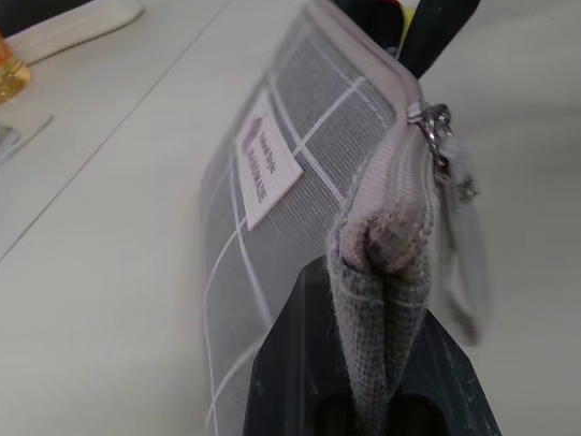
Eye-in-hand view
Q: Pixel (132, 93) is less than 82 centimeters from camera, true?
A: Yes.
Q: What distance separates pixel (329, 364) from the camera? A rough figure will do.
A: Approx. 6 centimeters.
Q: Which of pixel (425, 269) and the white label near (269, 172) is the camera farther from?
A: The white label near (269, 172).
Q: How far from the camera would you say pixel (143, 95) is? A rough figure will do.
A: Approx. 39 centimeters.
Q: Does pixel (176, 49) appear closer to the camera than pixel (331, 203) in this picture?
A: No.
